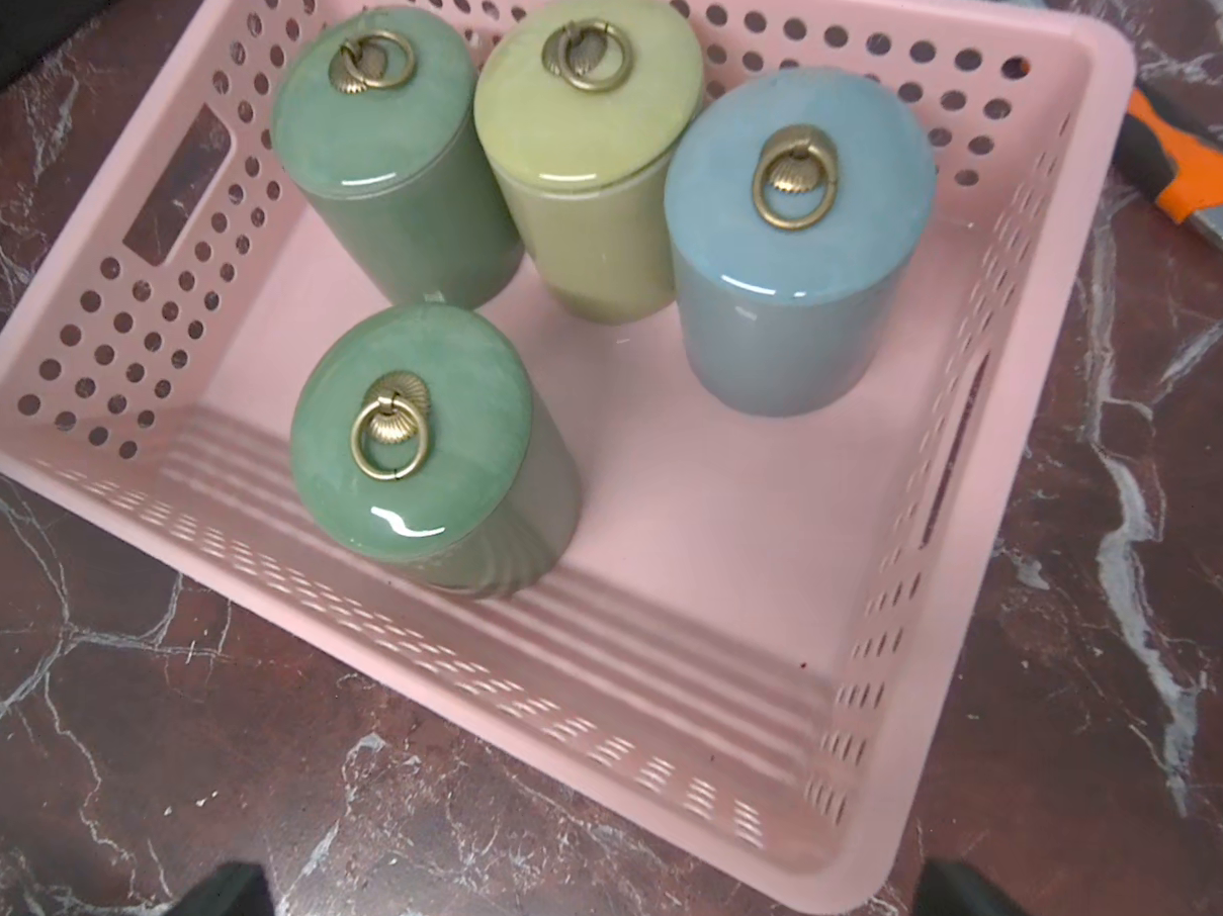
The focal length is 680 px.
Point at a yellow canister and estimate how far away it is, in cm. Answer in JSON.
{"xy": [595, 76], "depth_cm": 22.0}
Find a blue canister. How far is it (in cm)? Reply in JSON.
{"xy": [803, 169], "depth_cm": 19.6}
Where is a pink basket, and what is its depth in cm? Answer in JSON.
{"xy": [716, 674], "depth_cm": 25.7}
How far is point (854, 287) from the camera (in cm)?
19.7
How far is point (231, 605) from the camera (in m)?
0.306
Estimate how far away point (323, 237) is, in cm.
34.6
